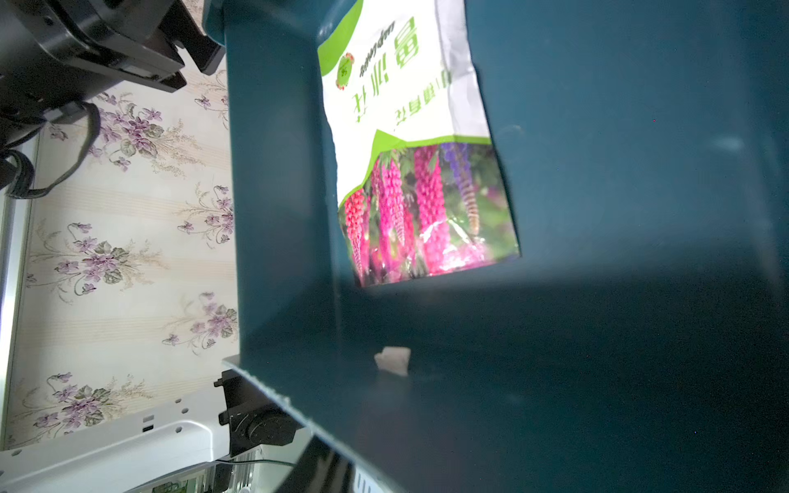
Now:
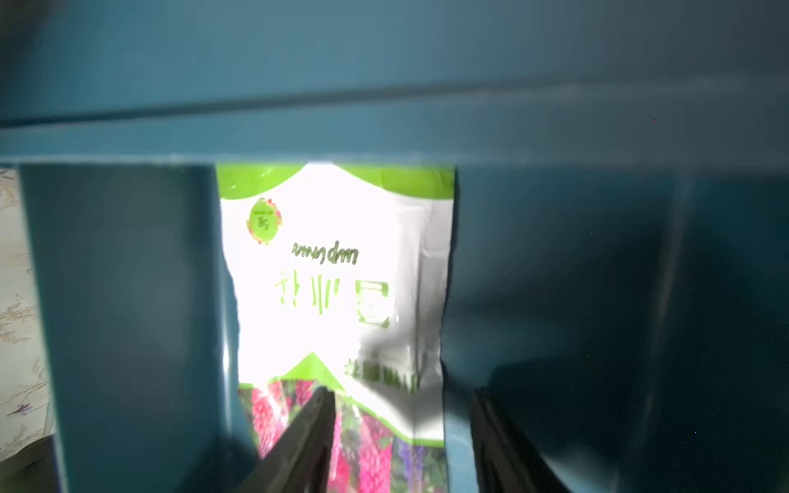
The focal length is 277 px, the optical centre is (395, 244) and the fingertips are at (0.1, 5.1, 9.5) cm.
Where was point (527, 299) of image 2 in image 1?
out of view
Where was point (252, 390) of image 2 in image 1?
[345, 203]
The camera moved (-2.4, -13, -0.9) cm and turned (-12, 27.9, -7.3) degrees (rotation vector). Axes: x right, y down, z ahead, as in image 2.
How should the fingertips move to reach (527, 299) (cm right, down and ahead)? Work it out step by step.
Same point in image 1: out of view, so can't triangulate
Estimated depth ≈ 9.1 cm
Right of the camera = (x − centre x) × depth ÷ focal length = (527 − 395) × 9.1 ÷ 277 = 4.3 cm
Down from the camera = (y − centre y) × depth ÷ focal length = (299 − 244) × 9.1 ÷ 277 = 1.8 cm
From the fingertips = (right, down, depth) − fingertips = (4.3, 1.8, 9.1) − (0.1, 5.1, 9.5) = (4.2, -3.3, -0.4) cm
Between the fingers? no
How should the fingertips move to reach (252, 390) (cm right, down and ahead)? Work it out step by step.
Same point in image 1: (345, 203)
Lens distortion: small
With the camera's turn undone = (345, 203) rotated by (12, -27.9, 7.3) degrees = (180, 102)
Shift in y = 102 − 390 = -288 px
Pixels from centre = 102 − 244 = -142 px
Depth = (focal length × move down − pixels from centre × move ahead) ÷ shift = (277 × (-13) − (-142) × (-0.9)) ÷ (-288) = (-3601 − 127.8) ÷ (-288) = -3728.8 ÷ (-288) = 12.9 cm
Right of the camera ≈ -6.6 cm
Down from the camera ≈ 6.4 cm
From the fingertips = (right, down, depth) − fingertips = (-6.6, 6.4, 12.9) − (0.1, 5.1, 9.5) = (-6.7, 1.3, 3.4) cm
Between the fingers? no
